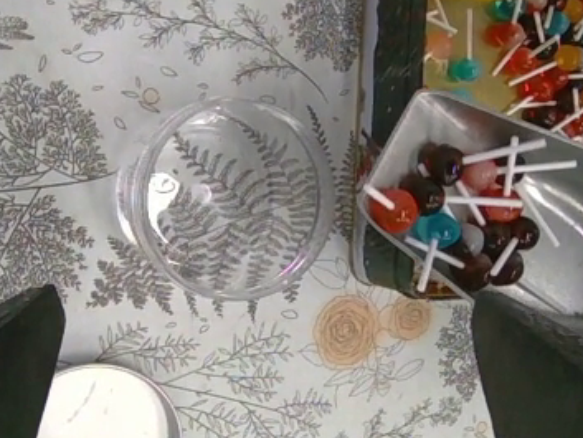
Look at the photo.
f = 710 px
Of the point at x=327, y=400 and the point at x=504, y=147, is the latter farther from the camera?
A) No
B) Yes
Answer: A) No
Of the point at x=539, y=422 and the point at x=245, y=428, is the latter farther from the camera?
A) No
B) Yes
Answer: B) Yes
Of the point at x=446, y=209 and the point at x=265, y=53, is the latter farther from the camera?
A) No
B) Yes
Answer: B) Yes
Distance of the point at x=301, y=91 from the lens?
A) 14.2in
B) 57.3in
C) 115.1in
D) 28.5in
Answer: A) 14.2in
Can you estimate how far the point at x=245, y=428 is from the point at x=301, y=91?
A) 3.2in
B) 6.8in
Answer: B) 6.8in
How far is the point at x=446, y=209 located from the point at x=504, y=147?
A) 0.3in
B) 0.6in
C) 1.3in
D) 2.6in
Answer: C) 1.3in
